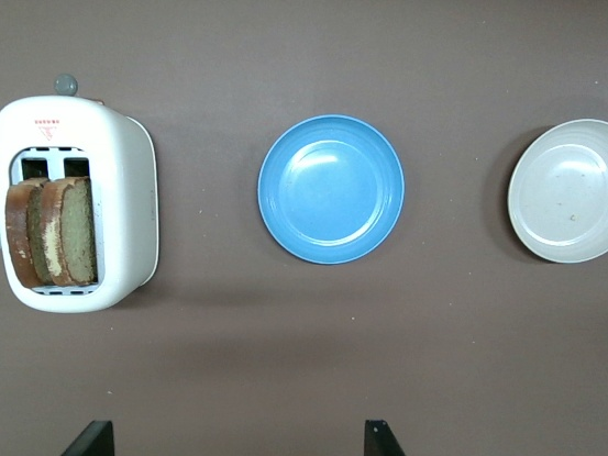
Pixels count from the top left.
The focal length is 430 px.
For the tool tip to get to the white toaster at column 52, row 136, move it 0.201 m to the left, 0.169 m up and 0.266 m forward.
The displacement from the fingertips to the bread slice at column 67, row 200 in the end-effector frame is 0.174 m to the left, 0.105 m up and 0.236 m forward.
